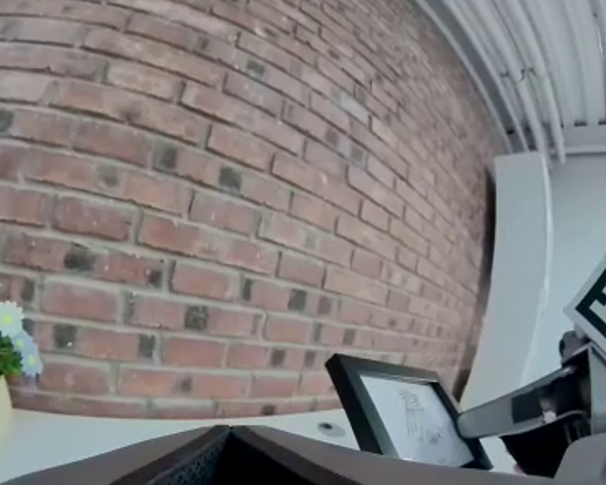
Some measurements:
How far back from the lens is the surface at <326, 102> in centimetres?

55.8cm

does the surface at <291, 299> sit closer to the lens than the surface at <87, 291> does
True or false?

false

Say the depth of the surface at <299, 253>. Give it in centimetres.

48.5cm

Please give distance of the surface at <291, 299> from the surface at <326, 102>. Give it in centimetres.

42.8cm

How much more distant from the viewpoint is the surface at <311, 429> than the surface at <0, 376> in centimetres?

27.6cm

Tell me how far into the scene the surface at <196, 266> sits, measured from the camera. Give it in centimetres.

35.7cm

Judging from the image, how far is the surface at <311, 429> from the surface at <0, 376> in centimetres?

48.9cm

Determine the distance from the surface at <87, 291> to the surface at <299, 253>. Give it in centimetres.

36.5cm

